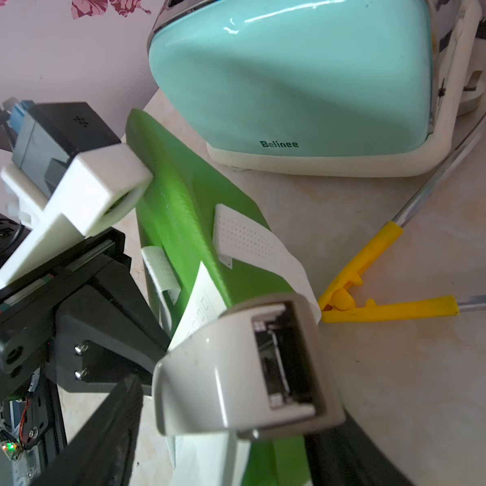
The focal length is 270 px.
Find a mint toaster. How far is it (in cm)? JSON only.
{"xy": [318, 88], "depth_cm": 21.2}
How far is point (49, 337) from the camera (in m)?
0.15
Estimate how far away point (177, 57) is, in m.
0.25
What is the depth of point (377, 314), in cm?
23.7
